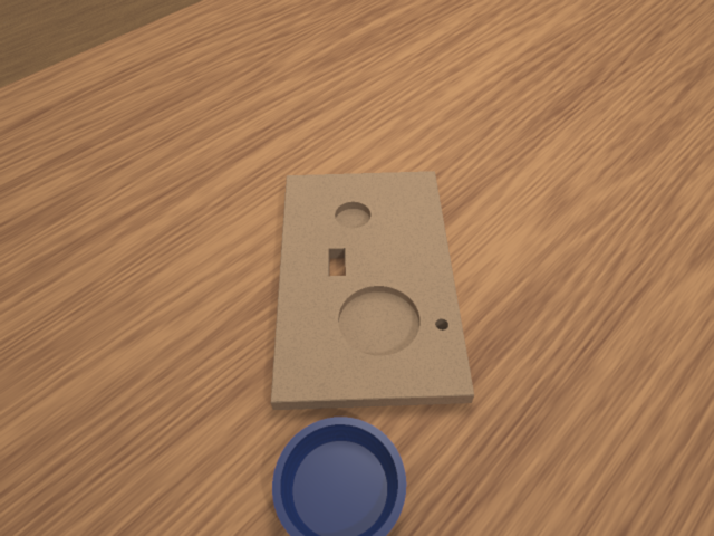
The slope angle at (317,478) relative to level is 0 degrees.
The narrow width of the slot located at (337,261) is 1.0 cm.
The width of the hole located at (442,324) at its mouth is 0.8 cm.
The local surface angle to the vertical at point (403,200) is 90 degrees.
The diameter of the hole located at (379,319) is 4.7 cm.
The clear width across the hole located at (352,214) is 2.4 cm.
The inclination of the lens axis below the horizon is 52 degrees.
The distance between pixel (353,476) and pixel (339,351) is 6.5 cm.
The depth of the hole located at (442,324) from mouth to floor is 0.8 cm.
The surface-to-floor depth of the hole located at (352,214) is 0.7 cm.
